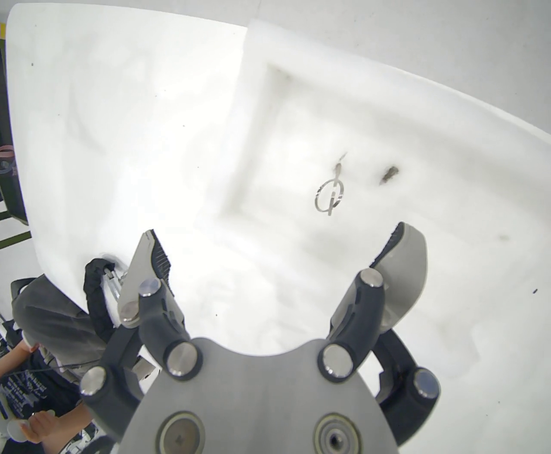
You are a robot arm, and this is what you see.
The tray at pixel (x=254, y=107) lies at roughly 14.2 centimeters from the camera.
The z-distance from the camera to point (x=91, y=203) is 31.5 centimeters.
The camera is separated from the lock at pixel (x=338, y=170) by 16.1 centimeters.
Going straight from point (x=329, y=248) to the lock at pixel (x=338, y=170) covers 6.8 centimeters.
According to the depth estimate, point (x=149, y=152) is 24.2 centimeters from the camera.
